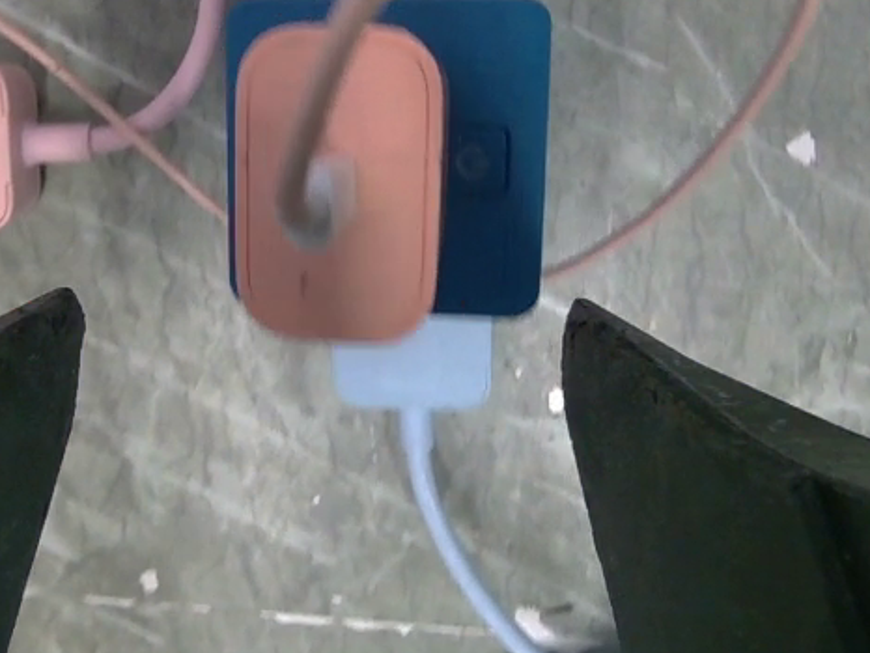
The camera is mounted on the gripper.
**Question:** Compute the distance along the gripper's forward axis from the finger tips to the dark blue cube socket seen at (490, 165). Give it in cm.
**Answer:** 1.8 cm.

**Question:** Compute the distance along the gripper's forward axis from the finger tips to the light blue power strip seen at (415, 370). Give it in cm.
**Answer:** 2.5 cm.

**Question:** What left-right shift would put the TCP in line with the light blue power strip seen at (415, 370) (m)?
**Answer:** Right 0.022 m.

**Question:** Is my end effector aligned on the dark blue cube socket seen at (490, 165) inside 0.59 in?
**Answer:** No.

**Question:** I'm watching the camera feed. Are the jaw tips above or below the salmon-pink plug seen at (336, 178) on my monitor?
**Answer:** Below.

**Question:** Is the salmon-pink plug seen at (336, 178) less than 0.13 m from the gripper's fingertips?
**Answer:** Yes.

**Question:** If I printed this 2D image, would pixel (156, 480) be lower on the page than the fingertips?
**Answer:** Yes.

